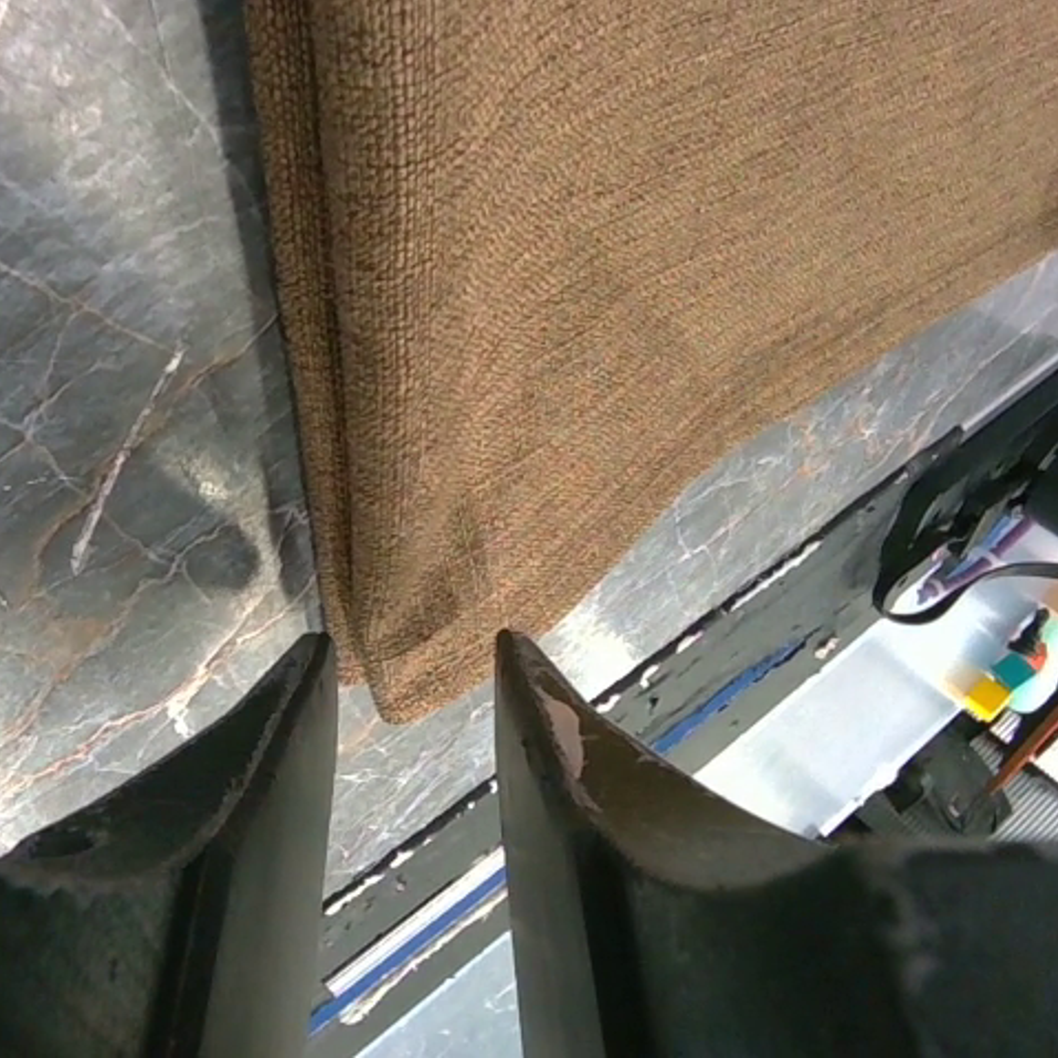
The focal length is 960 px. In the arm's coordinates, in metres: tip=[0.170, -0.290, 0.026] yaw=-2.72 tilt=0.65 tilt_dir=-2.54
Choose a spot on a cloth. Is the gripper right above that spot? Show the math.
Cloth: pixel (632, 206)
Spot straight below the gripper: (402, 640)
Error right in the image ~ 0.050 m
Error up in the image ~ 0.053 m
Image right, in the arm's axes = (cos(yaw), sin(yaw)) = (cos(-2.72), sin(-2.72)) = (-0.912, -0.409)
Image up, in the arm's axes = (-sin(yaw), cos(yaw)) = (0.409, -0.912)
Move = error right * image right + error up * image up = 0.050 * (-0.912, -0.409) + 0.053 * (0.409, -0.912) = (-0.024, -0.069) m
New position = tip + move = (0.170, -0.290) + (-0.024, -0.069) = (0.146, -0.359) m
Distance to move = sqrt((-0.024)**2 + (-0.069)**2) = 0.073 m
Lined up (within 0.02 m)? 0.073 >= 0.02, so no
